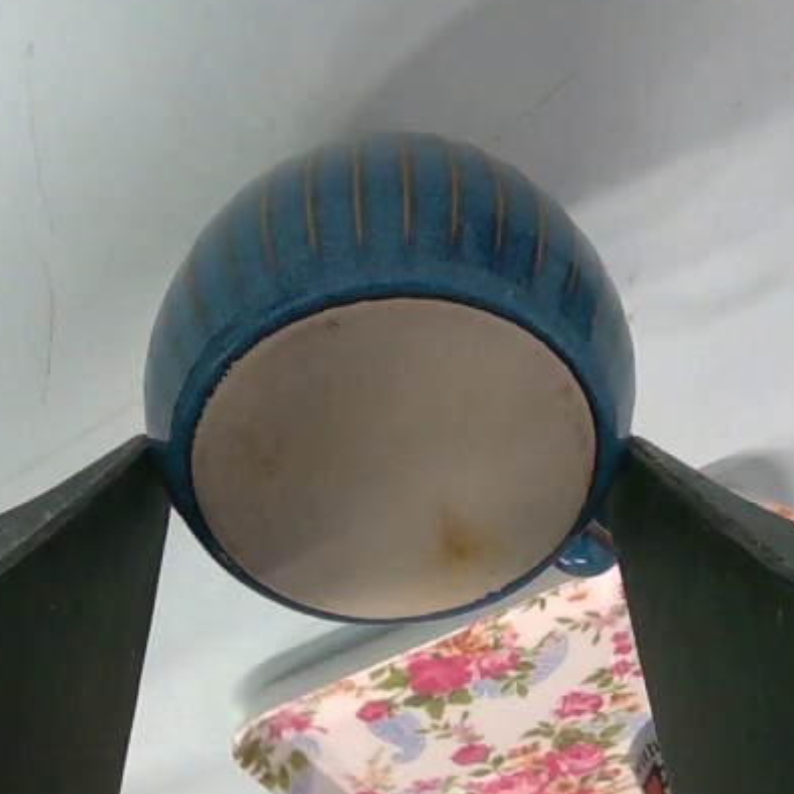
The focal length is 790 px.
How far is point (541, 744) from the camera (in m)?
0.324
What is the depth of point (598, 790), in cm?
35.2
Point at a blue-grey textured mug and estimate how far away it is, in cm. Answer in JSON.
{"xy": [390, 358], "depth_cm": 10.8}
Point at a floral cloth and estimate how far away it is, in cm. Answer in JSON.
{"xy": [489, 734], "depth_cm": 31.5}
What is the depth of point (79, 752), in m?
0.101
